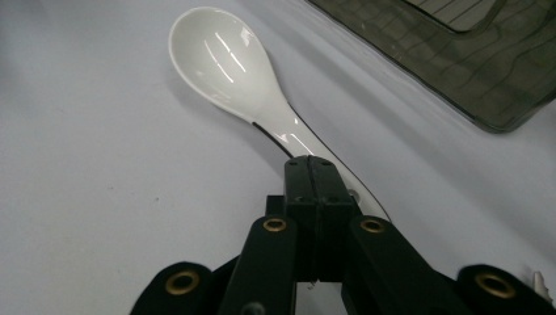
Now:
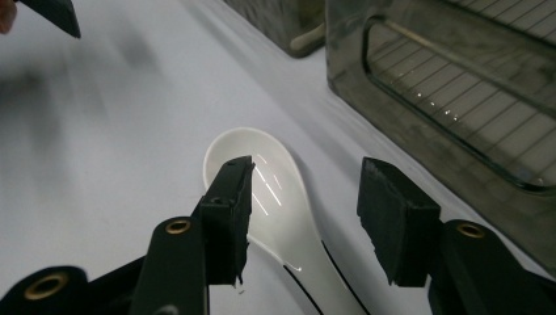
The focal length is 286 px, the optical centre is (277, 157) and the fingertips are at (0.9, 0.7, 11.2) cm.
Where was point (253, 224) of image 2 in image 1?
[215, 89]
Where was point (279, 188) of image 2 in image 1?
[245, 58]
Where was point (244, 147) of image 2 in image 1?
[208, 29]
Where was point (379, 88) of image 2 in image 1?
out of view
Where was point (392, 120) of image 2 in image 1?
[350, 13]
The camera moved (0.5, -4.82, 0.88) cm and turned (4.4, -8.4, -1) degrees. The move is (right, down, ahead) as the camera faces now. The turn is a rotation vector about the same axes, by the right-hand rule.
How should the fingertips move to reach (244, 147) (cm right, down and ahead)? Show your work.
In image 1: (208, 29)
Lens distortion: small
Without the rotation = (208, 29) rotated by (-4.4, 8.4, 1) degrees = (254, 56)
Parallax in y = 56 − 147 = -91 px
Pixels from centre = 56 − 157 = -101 px
Depth = (focal length × move down − pixels from centre × move ahead) / parallax = (286 × (-4.82) − (-101) × 0.88) / (-91) = (-1378.52 − (-88.88)) / (-91) = -1289.64 / (-91) = 14.2 cm
Right of the camera = (x − centre x) × depth / focal length = (244 − 277) × 14.2 / 286 = -1.6 cm
Down from the camera = (y − centre y) × depth / focal length = (147 − 157) × 14.2 / 286 = -0.5 cm
From the fingertips = (right, down, depth) − fingertips = (-1.6, -0.5, 14.2) − (0.9, 0.7, 11.2) = (-2.5, -1.2, 3.0) cm
Is that point where the fingertips would close? no
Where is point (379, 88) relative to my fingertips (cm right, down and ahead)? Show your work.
In image 1: out of view, so can't triangulate
Depth by eye ≈ 13.1 cm
Right of the camera = (x − centre x) × depth / focal length = (379 − 277) × 13.1 / 286 = 4.7 cm
Down from the camera = (y − centre y) × depth / focal length = (88 − 157) × 13.1 / 286 = -3.2 cm
From the fingertips = (right, down, depth) − fingertips = (4.7, -3.2, 13.1) − (0.9, 0.7, 11.2) = (3.8, -3.9, 1.9) cm
Is that point where the fingertips would close? no
